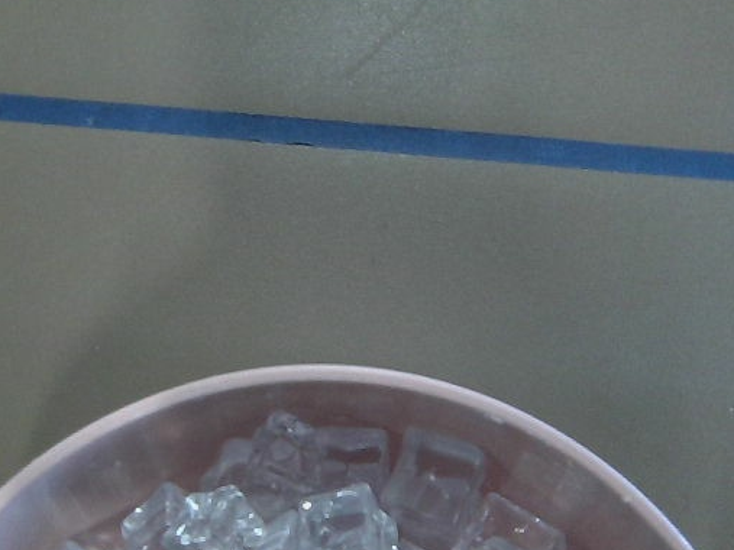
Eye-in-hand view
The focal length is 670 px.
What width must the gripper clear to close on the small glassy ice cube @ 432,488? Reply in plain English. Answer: 24 millimetres or so.
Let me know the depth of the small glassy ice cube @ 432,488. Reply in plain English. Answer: Around 189 millimetres.
